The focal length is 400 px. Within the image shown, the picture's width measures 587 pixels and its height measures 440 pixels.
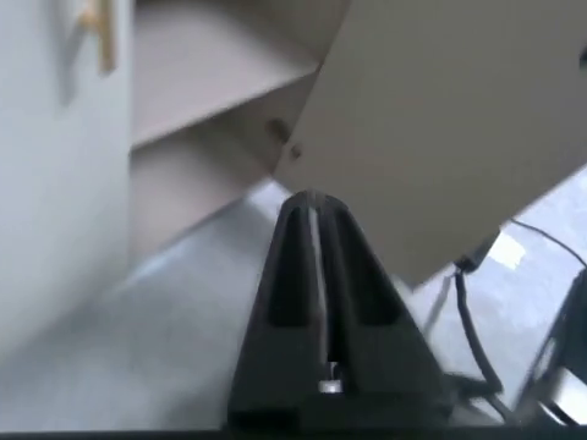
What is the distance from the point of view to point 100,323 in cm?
70.9

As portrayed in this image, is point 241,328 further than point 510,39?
Yes

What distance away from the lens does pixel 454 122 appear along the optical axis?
0.595m

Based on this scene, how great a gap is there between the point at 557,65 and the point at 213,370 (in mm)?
720

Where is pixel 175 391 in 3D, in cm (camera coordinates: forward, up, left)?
(70.3, -31.0, 21.2)

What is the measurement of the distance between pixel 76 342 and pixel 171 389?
0.607 ft

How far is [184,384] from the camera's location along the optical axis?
0.716 m

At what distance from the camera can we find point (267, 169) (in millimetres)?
909

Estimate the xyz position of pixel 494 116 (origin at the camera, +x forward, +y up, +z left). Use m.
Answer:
(0.556, 0.144, -0.280)

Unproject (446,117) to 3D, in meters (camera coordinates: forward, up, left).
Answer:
(0.597, 0.152, -0.229)

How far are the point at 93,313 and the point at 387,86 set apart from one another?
2.104 feet

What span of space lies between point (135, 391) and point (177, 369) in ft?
0.265

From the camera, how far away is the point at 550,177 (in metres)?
0.560

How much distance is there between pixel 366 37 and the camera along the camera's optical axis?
0.613 metres

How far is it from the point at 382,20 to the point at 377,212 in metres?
0.340

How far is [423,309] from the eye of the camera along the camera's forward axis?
0.940 m

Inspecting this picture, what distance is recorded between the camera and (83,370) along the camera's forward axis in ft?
2.167

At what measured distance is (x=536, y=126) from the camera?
1.749 feet

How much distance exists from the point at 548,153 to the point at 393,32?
274 millimetres
